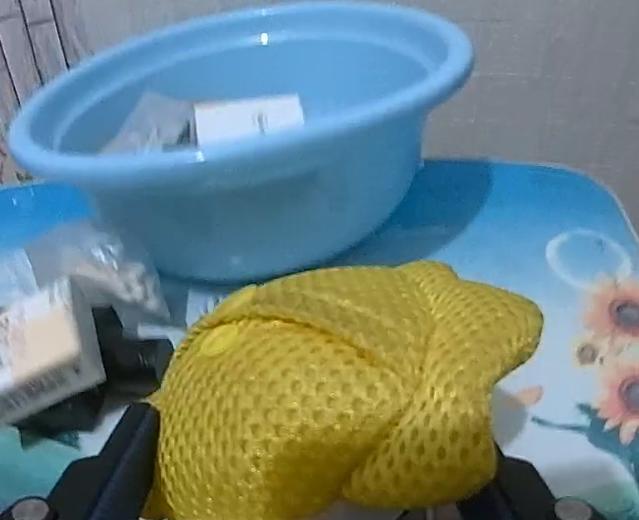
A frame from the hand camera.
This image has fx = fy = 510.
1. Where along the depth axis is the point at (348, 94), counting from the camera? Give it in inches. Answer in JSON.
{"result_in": 13.5}
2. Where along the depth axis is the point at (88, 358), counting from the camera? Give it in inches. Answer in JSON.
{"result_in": 6.8}
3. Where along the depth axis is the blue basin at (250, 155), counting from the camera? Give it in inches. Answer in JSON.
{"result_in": 6.4}
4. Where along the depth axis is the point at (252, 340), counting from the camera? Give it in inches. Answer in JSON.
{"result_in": 4.0}
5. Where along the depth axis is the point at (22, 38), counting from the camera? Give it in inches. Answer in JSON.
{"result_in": 28.6}
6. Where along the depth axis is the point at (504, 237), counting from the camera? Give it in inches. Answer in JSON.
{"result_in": 10.4}
